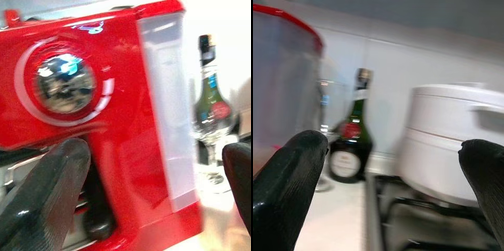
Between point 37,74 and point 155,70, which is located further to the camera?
point 155,70

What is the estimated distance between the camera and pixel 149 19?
0.181 meters

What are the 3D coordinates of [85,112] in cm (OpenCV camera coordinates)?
(-3.4, -1.1, 18.5)

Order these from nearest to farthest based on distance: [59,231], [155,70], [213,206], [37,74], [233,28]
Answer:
[59,231]
[37,74]
[155,70]
[213,206]
[233,28]

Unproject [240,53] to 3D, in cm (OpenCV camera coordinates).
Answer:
(26.8, -16.7, 47.3)

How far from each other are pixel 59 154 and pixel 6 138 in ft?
0.396

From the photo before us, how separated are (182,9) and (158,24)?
0.029 meters

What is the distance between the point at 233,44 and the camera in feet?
1.516

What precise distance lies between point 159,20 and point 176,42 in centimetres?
2.7

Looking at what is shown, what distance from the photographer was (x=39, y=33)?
0.158 meters

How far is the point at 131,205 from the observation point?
23.9 cm

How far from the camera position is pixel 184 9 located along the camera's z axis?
191 mm

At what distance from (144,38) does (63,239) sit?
0.163 metres

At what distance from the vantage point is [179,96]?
215 millimetres

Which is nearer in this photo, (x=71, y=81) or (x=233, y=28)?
(x=71, y=81)

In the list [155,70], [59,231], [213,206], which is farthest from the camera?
[213,206]

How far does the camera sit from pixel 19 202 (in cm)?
5.9

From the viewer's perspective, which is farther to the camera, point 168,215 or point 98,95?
point 168,215

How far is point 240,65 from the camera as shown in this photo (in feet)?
1.577

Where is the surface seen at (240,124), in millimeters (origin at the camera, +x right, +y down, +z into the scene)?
(218, -1, 387)

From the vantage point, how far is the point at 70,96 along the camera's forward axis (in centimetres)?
16.9

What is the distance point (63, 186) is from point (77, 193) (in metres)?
0.017

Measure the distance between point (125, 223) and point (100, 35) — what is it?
0.668 ft
